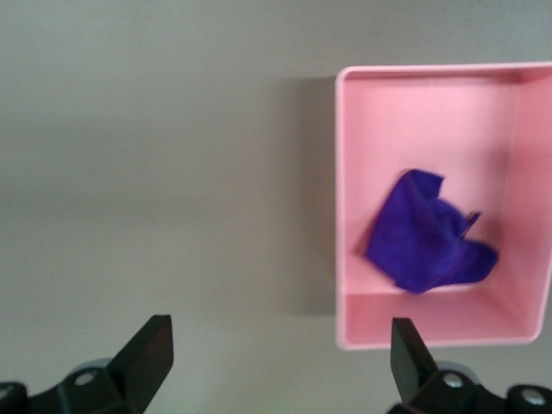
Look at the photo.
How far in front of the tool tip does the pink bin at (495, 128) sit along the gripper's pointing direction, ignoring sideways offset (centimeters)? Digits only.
31.6
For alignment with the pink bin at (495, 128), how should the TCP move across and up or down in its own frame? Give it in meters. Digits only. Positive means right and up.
[0.247, 0.102]
